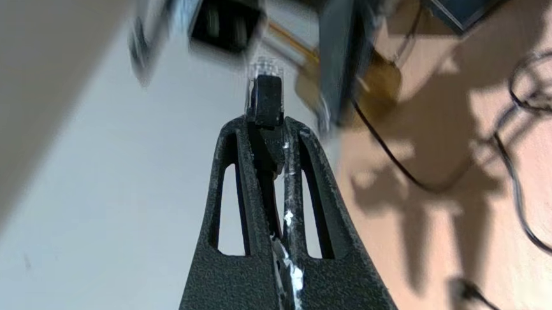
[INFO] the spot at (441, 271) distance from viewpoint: 16.9 inches
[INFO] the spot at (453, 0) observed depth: 22.0 inches
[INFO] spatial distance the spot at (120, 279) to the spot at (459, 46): 20.1 inches
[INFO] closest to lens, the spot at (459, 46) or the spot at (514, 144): the spot at (514, 144)
